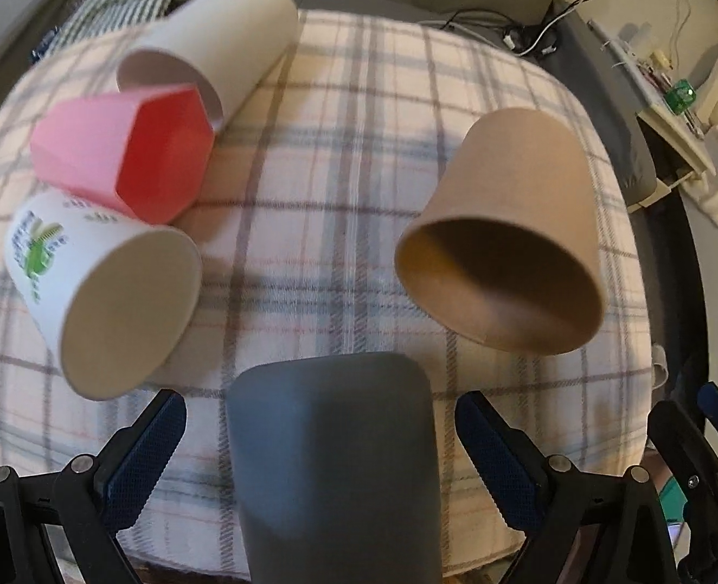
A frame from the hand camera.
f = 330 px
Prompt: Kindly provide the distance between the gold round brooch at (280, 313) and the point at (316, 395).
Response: Not visible

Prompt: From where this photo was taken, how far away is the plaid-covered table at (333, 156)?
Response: 17.5 cm

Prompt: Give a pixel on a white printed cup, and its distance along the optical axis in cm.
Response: (99, 285), 7.6 cm

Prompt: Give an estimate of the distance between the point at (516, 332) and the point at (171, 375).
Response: 16.7 cm

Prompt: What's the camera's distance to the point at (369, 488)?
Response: 7.8 cm

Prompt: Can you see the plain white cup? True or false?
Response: True

